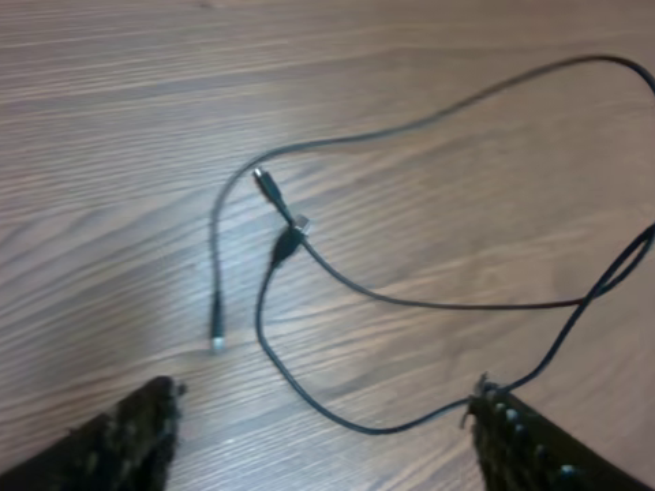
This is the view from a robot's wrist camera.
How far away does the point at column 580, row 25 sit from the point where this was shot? 529 millimeters
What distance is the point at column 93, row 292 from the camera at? 335 millimeters
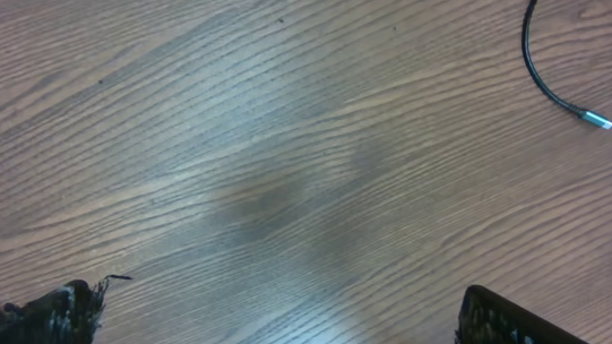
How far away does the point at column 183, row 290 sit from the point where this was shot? 340 millimeters
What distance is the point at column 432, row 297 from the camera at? 381 millimeters
